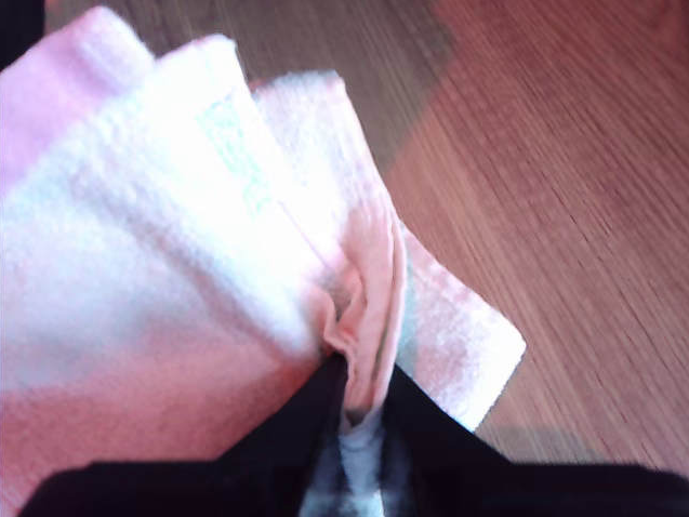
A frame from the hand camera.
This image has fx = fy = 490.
greater camera distance (the point at (565,219), the point at (77,259)) ... The point at (565,219).
greater camera distance (the point at (123,198), the point at (499,37)) ... The point at (499,37).
Distance (the point at (77,259), the point at (123,198)) ... 2.1 centimetres.
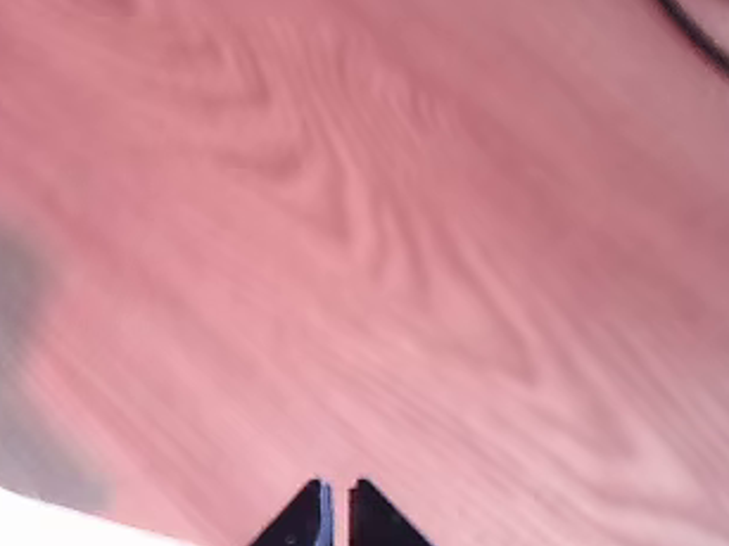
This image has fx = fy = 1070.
Distance (the point at (186,20), the point at (696,276)) ... 19.4 centimetres.
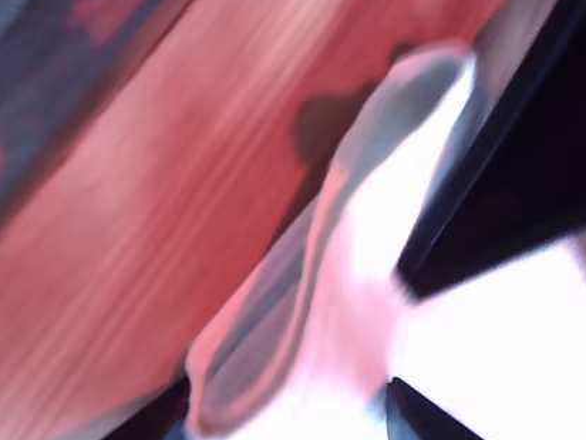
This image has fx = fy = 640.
Distance (the point at (286,154), the point at (273,114)) ... 0.9 centimetres.
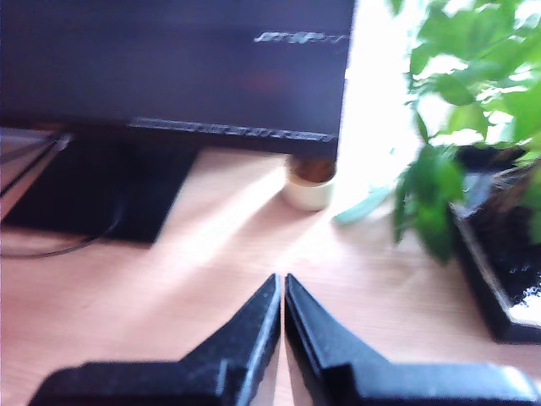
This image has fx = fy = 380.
Distance (the point at (174,320), the point at (291,222)) ... 15.5 centimetres.
